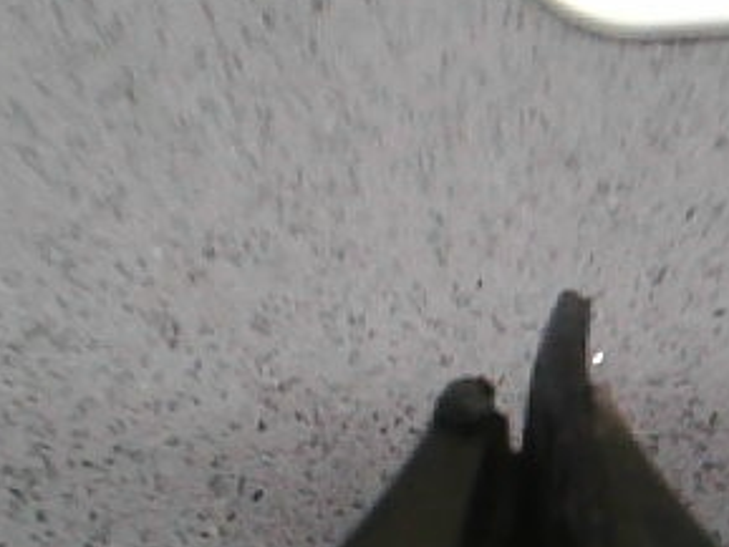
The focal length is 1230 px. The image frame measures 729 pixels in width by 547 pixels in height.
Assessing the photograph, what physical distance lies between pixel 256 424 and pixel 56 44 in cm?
11.4

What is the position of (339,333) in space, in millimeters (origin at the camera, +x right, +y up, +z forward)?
(-5, -14, 284)

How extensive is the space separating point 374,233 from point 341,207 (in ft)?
0.03

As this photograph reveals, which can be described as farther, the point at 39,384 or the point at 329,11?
the point at 329,11

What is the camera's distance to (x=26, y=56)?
32.1 centimetres

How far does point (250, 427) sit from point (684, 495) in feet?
0.31

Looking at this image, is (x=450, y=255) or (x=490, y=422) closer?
(x=490, y=422)

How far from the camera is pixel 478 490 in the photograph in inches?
3.99

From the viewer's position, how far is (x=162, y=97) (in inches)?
12.31

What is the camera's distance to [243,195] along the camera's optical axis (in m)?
0.30

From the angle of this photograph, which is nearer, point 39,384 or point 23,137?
point 39,384

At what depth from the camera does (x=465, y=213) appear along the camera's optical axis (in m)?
0.29

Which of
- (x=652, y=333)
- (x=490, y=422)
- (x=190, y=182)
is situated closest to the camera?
(x=490, y=422)

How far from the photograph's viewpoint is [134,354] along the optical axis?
28.8cm

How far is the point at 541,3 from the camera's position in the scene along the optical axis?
1.018ft

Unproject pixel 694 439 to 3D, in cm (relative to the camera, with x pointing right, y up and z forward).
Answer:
(7.2, -3.7, 26.6)

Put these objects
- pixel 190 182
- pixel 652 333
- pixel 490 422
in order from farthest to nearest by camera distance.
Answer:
pixel 190 182 > pixel 652 333 > pixel 490 422

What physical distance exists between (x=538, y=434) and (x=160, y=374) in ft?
0.58

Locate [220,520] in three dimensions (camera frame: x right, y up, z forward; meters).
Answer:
(-0.029, -0.052, 0.272)

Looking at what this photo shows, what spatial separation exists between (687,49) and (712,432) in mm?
98

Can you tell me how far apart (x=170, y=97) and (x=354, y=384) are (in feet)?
0.29

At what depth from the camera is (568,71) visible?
30.2cm

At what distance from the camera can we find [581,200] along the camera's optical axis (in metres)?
0.29
